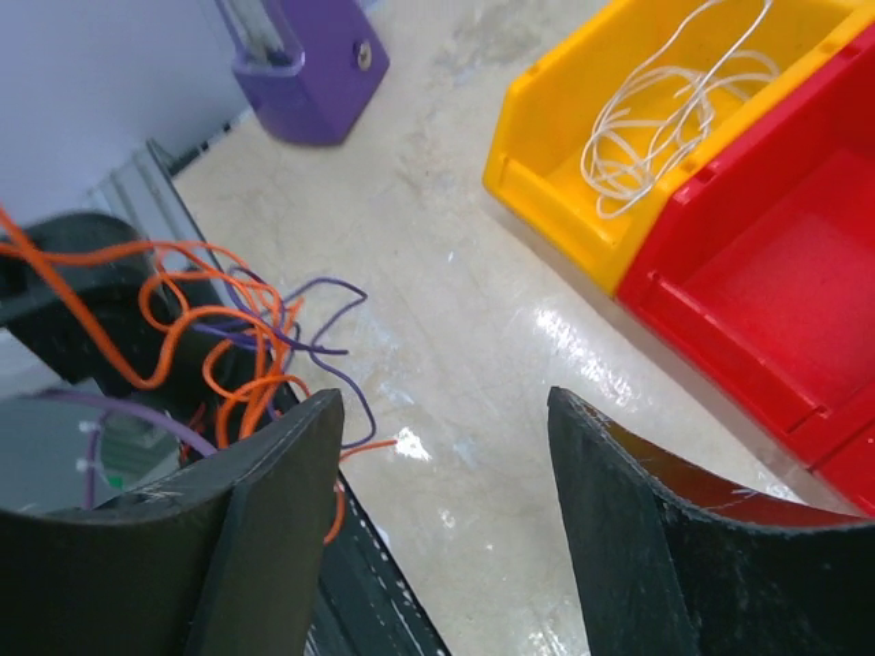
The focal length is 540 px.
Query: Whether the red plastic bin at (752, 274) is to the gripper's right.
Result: yes
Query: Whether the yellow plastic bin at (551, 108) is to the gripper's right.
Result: yes
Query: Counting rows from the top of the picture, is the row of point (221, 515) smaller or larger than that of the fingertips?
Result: larger
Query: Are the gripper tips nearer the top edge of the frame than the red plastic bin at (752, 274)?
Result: no
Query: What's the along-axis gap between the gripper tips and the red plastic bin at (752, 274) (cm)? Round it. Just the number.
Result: 13
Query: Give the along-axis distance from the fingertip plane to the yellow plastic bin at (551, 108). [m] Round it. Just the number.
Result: 0.24
